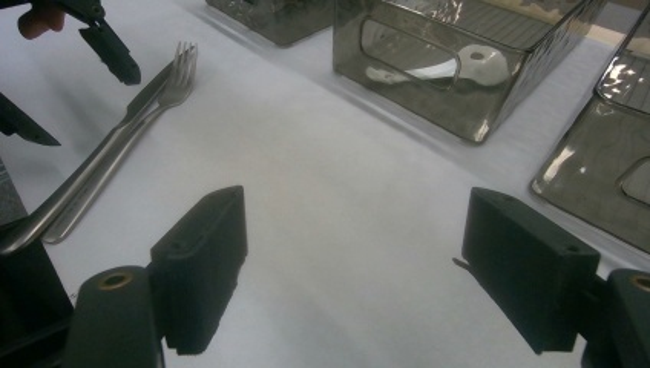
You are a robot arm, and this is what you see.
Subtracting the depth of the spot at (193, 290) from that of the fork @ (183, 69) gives 8.6 in.
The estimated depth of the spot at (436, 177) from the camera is 9.0 in.
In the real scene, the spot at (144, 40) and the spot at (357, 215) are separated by 11.6 in, point to point.
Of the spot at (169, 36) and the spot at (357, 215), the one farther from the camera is the spot at (169, 36).
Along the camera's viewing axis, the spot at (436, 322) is 6.6 in out.
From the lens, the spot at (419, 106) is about 10.2 in away.
